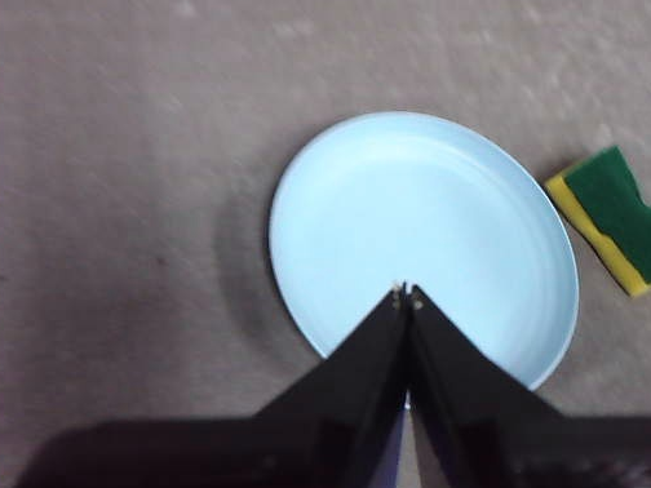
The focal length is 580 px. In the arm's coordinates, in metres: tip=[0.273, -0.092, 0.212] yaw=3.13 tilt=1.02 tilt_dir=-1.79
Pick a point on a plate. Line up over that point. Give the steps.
Plate: pixel (423, 226)
Where the gripper would land: (273, 472)
Gap right in the picture ≈ 0.077 m
Gap up in the picture ≈ 0.151 m
Picture right, in the arm's axes = (cos(yaw), sin(yaw)) = (cos(3.13), sin(3.13)) = (-1.000, 0.012)
Picture up, in the arm's axes = (-sin(yaw), cos(yaw)) = (-0.012, -1.000)
Move = gap right × picture right + gap up × picture up = 0.077 × (-1.000, 0.012) + 0.151 × (-0.012, -1.000) = (-0.079, -0.150) m
New position = tip + move = (0.273, -0.092) + (-0.079, -0.150) = (0.194, -0.242) m
Distance to move = √((-0.079)² + (-0.150)²) = 0.170 m
Already lined up (within 0.02 m)? 0.170 ≥ 0.02, so no
